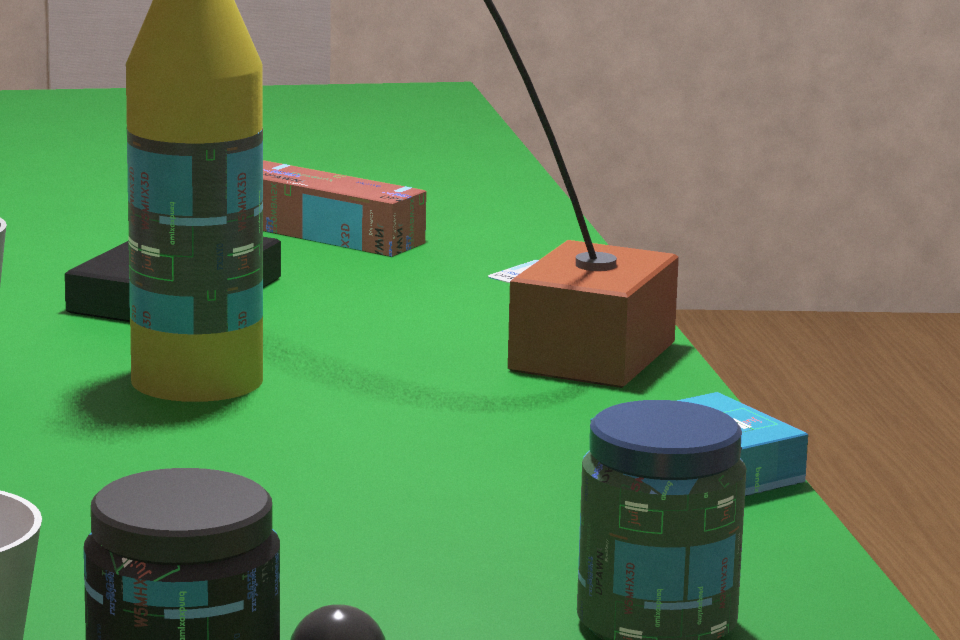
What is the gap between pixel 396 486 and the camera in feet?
4.561

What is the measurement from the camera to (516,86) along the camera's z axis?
4.362 m

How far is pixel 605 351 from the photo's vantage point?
1544 mm

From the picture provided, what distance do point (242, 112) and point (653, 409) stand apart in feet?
1.197

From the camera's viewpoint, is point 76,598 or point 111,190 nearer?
point 76,598

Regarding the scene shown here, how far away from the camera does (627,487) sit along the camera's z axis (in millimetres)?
1176

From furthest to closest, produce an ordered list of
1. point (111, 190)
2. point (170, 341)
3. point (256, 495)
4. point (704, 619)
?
point (111, 190) > point (170, 341) > point (704, 619) > point (256, 495)

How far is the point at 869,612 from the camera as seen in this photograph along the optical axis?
4.099 feet

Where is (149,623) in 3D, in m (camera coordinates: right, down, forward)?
(-0.132, 0.121, 1.065)

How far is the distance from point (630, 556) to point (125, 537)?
0.241 m

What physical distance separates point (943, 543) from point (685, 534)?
2409 mm

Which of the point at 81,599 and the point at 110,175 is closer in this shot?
the point at 81,599

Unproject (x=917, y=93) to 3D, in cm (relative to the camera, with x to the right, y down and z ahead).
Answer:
(71.8, -37.2, 438.5)

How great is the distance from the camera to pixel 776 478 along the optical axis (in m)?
1.397

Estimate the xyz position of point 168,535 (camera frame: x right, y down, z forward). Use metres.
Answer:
(-0.123, 0.085, 1.056)

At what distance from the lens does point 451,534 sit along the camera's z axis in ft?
4.361

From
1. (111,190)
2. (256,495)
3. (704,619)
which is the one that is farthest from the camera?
(111,190)

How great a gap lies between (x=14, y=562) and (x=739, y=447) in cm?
32.3

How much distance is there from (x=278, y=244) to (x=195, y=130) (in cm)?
27.5

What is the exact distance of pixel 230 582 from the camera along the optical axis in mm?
1066

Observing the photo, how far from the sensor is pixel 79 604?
4.059 ft

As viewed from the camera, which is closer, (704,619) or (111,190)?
(704,619)

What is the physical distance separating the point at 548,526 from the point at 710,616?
16.5 cm
